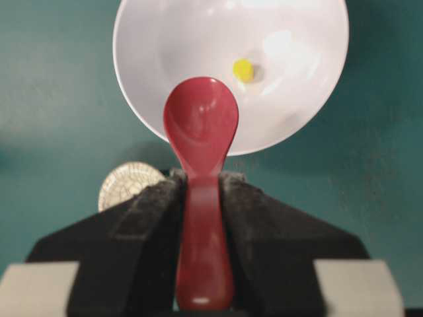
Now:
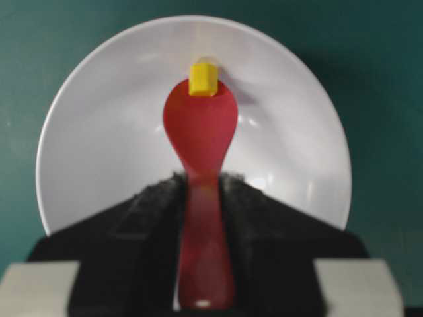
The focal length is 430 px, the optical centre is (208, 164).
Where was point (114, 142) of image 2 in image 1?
[175, 23]
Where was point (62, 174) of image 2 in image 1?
[137, 36]
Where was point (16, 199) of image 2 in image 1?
[87, 83]
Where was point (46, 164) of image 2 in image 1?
[127, 24]
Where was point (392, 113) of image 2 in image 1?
[392, 10]
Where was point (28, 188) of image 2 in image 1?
[98, 73]
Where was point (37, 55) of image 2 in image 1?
out of view
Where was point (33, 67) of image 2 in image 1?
out of view
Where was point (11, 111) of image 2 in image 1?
[89, 13]
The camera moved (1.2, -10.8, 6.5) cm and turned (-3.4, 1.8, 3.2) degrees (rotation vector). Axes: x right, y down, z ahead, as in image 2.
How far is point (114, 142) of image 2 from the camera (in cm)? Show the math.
Same point in image 1: (175, 23)
Lens distortion: small
With the camera's turn undone = (175, 23) rotated by (3.4, -1.8, -3.2) degrees = (152, -4)
Shift in y = -4 − 142 = -146 px
Pixels from centre = -4 − 164 = -168 px
Depth = (focal length × move down − pixels from centre × move ahead) ÷ shift = (430 × (-10.8) − (-168) × 6.5) ÷ (-146) = (-4644 − (-1092)) ÷ (-146) = -3552 ÷ (-146) = 24.3 cm
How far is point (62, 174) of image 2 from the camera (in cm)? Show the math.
Same point in image 1: (137, 36)
Lens distortion: small
With the camera's turn undone = (137, 36) rotated by (3.4, -1.8, -3.2) degrees = (114, 12)
Shift in y = 12 − 174 = -162 px
Pixels from centre = 12 − 164 = -152 px
Depth = (focal length × move down − pixels from centre × move ahead) ÷ shift = (430 × (-10.8) − (-152) × 6.5) ÷ (-162) = (-4644 − (-988)) ÷ (-162) = -3656 ÷ (-162) = 22.6 cm
